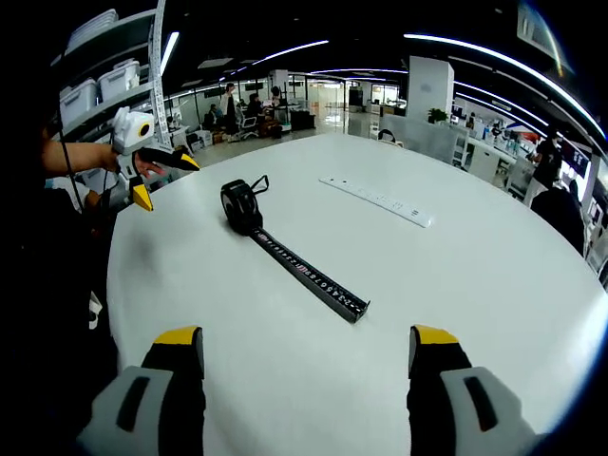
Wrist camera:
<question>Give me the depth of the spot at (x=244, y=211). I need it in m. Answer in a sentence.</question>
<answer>The depth of the spot at (x=244, y=211) is 0.325 m.</answer>
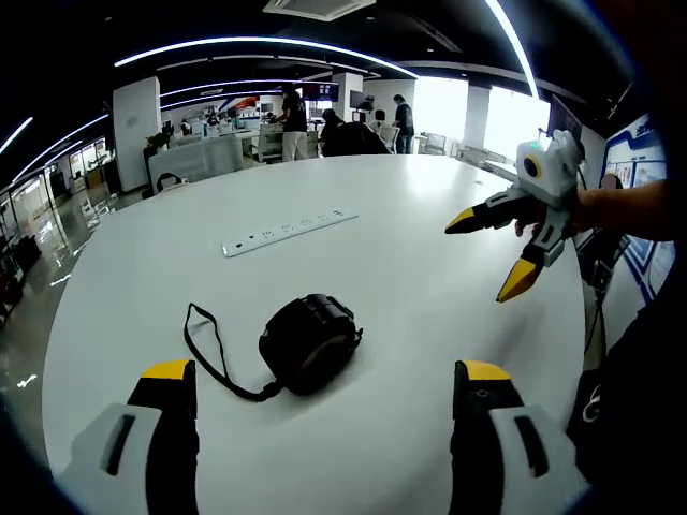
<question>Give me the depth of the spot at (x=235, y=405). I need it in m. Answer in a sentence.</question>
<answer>The depth of the spot at (x=235, y=405) is 0.170 m.</answer>
